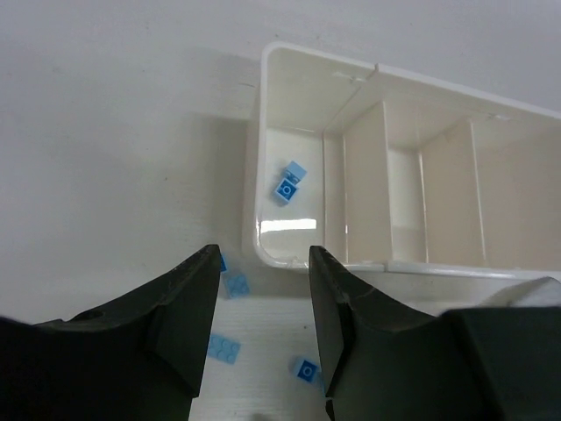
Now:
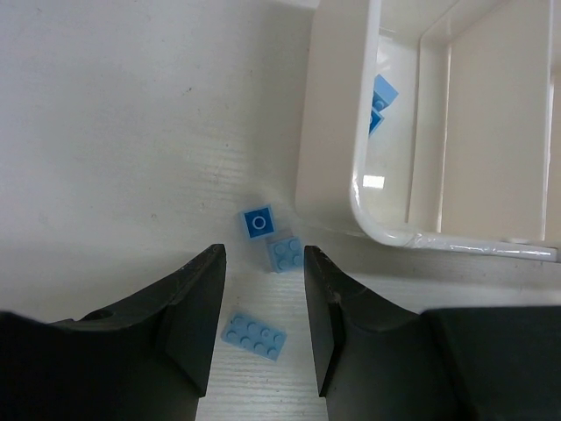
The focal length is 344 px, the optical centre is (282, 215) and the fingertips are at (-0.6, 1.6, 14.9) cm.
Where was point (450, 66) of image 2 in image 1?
[345, 149]
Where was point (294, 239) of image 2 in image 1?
[241, 275]
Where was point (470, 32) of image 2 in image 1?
[353, 128]
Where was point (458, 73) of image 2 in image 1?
[349, 155]
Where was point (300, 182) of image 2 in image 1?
[243, 236]
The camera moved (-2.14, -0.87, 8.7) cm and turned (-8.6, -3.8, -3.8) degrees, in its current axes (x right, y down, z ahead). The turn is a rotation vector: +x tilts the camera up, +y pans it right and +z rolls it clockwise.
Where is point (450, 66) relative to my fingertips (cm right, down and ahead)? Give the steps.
In image 1: (345, 149)
Lens distortion: small
Without the rotation = (345, 149) rotated by (8.6, 3.8, 3.8) degrees = (378, 97)
Parallax in x = 378 − 450 = -72 px
Pixels from centre = 378 − 282 = 96 px
Depth = (focal length × move right − pixels from centre × move ahead) ÷ parallax = (344 × (-2.14) − 96 × 8.7) ÷ (-72) = (-736.16 − 835.2) ÷ (-72) = -1571.36 ÷ (-72) = 21.8 cm
Right of the camera ≈ 10.8 cm
Down from the camera ≈ -9.6 cm
Offset = (right, down, depth) − fingertips = (10.8, -9.6, 21.8) − (-0.6, 1.6, 14.9) = (11.4, -11.2, 6.9) cm
Between the fingers? no
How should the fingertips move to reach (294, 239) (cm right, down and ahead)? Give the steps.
In image 1: (241, 275)
Lens distortion: small
Without the rotation = (241, 275) rotated by (8.6, 3.8, 3.8) degrees = (262, 221)
Parallax in x = 262 − 294 = -32 px
Pixels from centre = 262 − 282 = -20 px
Depth = (focal length × move right − pixels from centre × move ahead) ÷ parallax = (344 × (-2.14) − (-20) × 8.7) ÷ (-32) = (-736.16 − (-174)) ÷ (-32) = -562.16 ÷ (-32) = 17.6 cm
Right of the camera = (x − centre x) × depth ÷ focal length = (294 − 282) × 17.6 ÷ 344 = 0.6 cm
Down from the camera = (y − centre y) × depth ÷ focal length = (239 − 215) × 17.6 ÷ 344 = 1.2 cm
Offset = (right, down, depth) − fingertips = (0.6, 1.2, 17.6) − (-0.6, 1.6, 14.9) = (1.2, -0.4, 2.7) cm
Between the fingers? no
